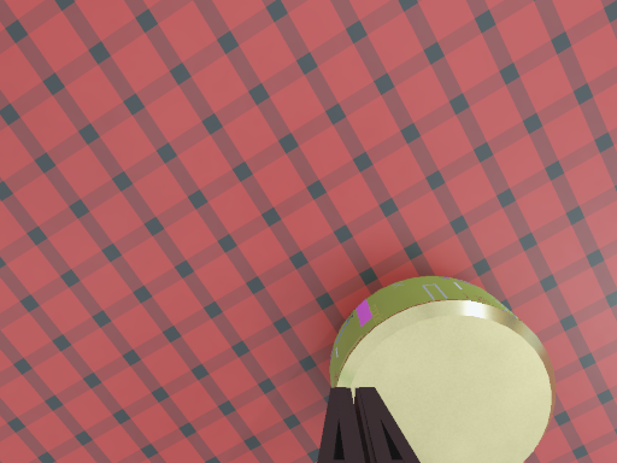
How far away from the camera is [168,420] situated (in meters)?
0.200

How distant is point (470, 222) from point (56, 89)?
17.3cm

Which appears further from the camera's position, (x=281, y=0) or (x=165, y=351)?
(x=165, y=351)

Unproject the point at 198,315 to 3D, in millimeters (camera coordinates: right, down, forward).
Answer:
(-48, 37, 189)

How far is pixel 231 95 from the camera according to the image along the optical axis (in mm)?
168

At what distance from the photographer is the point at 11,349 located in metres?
0.191

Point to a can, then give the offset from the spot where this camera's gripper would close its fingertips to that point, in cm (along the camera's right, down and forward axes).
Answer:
(450, 369), offset (4.0, 0.2, 3.9)

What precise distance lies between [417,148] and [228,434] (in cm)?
15.5

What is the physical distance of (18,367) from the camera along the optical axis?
0.634 ft

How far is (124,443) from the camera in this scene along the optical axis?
203 millimetres

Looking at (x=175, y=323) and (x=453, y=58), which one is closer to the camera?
(x=453, y=58)

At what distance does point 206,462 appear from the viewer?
0.676ft

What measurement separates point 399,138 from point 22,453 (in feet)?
0.736

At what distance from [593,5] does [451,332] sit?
0.134 metres

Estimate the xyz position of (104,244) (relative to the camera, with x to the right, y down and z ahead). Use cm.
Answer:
(-8.5, 0.5, 18.1)

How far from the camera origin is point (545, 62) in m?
0.167

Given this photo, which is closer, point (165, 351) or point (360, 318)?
point (360, 318)

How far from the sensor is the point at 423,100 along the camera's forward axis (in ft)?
0.556
